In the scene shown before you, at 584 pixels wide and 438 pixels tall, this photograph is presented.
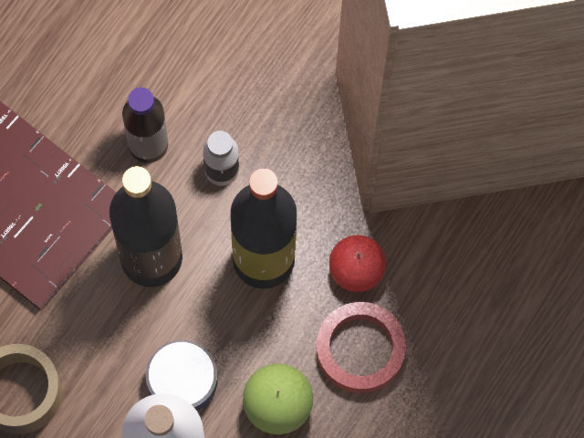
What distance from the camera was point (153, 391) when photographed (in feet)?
7.93

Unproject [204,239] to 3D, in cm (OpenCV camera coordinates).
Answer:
(-10.7, 2.5, 251.0)

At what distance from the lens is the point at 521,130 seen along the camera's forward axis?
231.9 cm

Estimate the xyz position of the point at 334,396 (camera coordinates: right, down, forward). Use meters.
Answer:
(0.051, 0.213, 2.454)

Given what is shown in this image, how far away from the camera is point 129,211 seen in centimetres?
227.7

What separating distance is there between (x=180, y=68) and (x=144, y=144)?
0.15m

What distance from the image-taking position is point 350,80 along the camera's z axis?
2406mm

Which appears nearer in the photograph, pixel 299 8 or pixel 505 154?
pixel 505 154

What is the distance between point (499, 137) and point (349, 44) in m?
0.20

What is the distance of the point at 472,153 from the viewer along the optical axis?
237.0 centimetres

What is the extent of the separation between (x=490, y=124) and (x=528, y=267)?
0.938 ft

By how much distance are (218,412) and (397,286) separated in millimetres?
268

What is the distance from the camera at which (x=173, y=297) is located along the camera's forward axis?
2.49m

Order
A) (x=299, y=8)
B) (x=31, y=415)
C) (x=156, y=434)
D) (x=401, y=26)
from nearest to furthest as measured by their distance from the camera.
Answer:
1. (x=401, y=26)
2. (x=156, y=434)
3. (x=31, y=415)
4. (x=299, y=8)

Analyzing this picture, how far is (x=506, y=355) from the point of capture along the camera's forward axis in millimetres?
2471

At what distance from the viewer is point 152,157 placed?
252.1 centimetres

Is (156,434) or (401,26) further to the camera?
(156,434)
